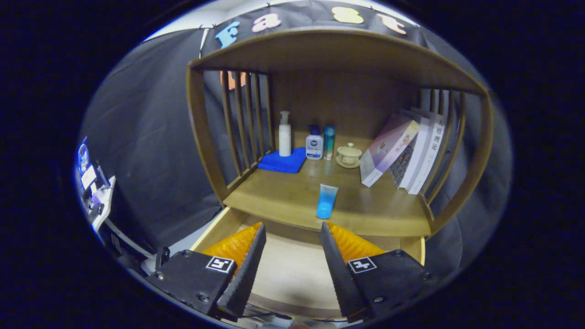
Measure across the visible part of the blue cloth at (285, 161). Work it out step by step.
True size ≈ 15.9 cm
Edges: (258, 165), (304, 159)
Apparent size = sqrt((304 - 258)^2 + (165 - 159)^2) = 46 px
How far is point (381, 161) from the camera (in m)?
0.33
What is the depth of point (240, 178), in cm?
40.0
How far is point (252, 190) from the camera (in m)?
0.38
